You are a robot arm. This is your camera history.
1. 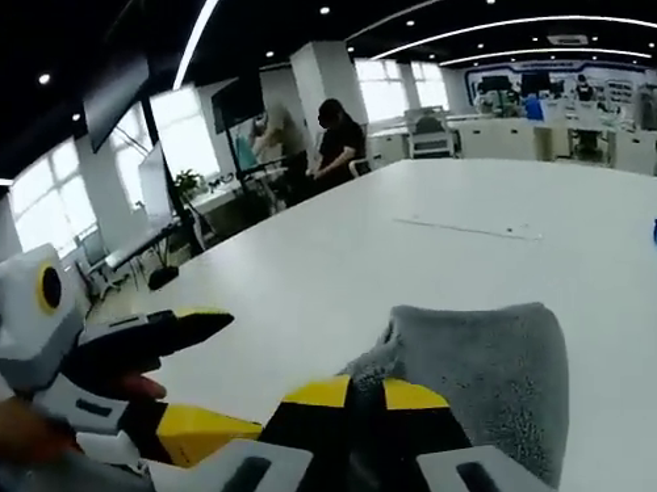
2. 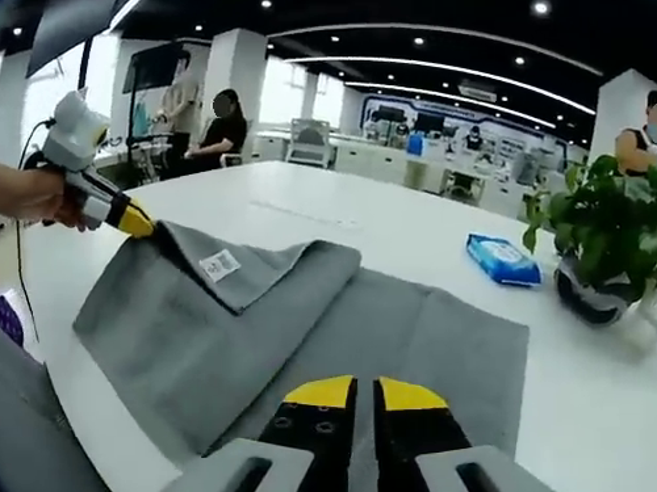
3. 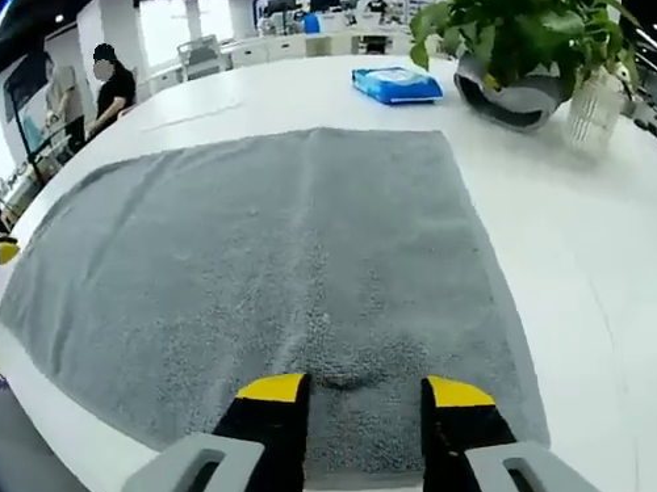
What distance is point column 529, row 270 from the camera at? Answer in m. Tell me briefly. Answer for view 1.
About 0.28 metres.
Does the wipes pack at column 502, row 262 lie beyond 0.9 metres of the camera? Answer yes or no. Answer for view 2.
no
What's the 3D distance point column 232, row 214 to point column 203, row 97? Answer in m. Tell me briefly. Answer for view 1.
Around 2.88 metres.
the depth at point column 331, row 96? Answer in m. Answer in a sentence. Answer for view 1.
The depth is 3.48 metres.
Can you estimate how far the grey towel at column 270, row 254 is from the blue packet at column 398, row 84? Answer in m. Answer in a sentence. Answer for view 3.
I'd say 0.35 metres.
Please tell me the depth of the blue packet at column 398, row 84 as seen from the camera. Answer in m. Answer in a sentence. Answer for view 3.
Its depth is about 0.37 metres.
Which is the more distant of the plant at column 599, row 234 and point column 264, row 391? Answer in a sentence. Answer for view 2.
The plant at column 599, row 234 is deeper.
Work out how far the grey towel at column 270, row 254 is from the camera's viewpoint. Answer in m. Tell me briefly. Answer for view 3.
Roughly 0.19 metres from the viewpoint.
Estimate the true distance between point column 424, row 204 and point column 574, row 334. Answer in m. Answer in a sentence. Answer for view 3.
I get 0.15 metres.
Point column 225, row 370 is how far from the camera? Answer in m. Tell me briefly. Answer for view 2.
0.21 metres from the camera.
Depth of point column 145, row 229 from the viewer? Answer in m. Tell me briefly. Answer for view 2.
Around 0.27 metres.
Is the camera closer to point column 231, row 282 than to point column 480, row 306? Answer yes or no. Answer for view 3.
no
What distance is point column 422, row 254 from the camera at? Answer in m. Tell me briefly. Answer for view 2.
Close to 0.50 metres.
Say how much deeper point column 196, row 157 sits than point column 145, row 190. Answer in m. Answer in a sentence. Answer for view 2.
It's 1.32 metres deeper.
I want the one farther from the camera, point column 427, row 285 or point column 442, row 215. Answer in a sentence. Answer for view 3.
Point column 442, row 215 lies farther out.
